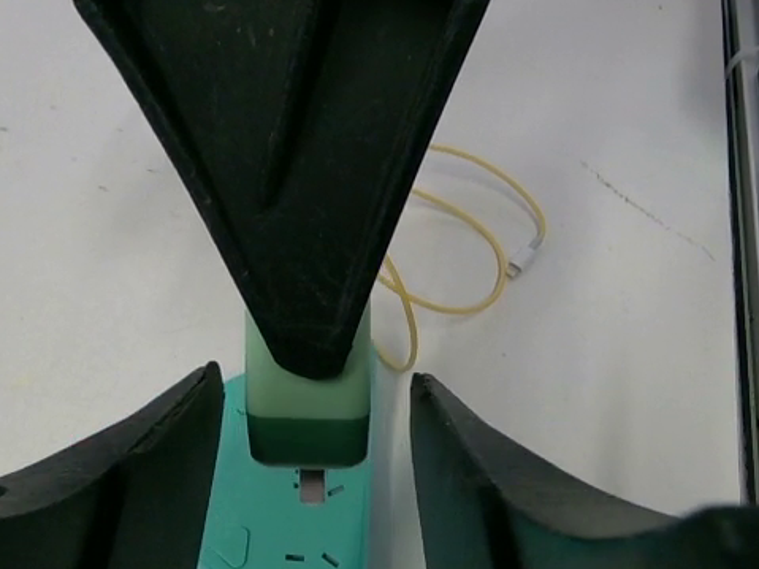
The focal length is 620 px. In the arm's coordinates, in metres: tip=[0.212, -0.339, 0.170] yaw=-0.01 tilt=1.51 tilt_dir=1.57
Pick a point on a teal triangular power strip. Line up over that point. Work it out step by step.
Teal triangular power strip: pixel (287, 560)
Where the gripper would land: (315, 385)
Offset right in the image ≈ -0.033 m
Offset up in the image ≈ -0.009 m
Image right, in the arm's axes = (cos(yaw), sin(yaw)) = (cos(-0.01), sin(-0.01)) = (1.000, -0.010)
Image up, in the arm's axes = (-sin(yaw), cos(yaw)) = (0.010, 1.000)
Move = offset right × image right + offset up × image up = -0.033 × (1.000, -0.010) + (-0.009) × (0.010, 1.000) = (-0.033, -0.009) m
Goal = tip + move = (0.212, -0.339) + (-0.033, -0.009) = (0.179, -0.348) m
Distance to move = √((-0.033)² + (-0.009)²) = 0.034 m
Lined up already (within 0.02 m)? 0.034 ≥ 0.02, so no
